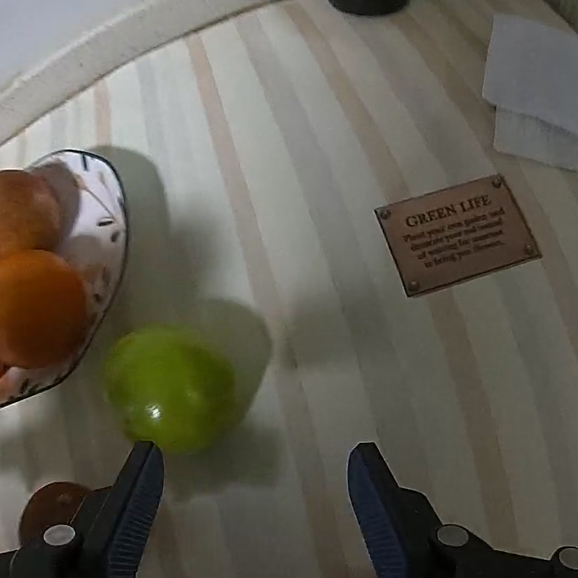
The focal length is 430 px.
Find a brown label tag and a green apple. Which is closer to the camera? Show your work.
Brown label tag: at (456, 235), depth ~ 18.3 cm
Green apple: at (172, 388), depth ~ 15.8 cm
Comparison: 15.8 < 18.3
Answer: green apple
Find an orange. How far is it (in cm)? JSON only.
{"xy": [52, 501], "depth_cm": 17.6}
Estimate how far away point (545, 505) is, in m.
0.149
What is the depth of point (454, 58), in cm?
19.9
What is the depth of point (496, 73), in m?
0.170
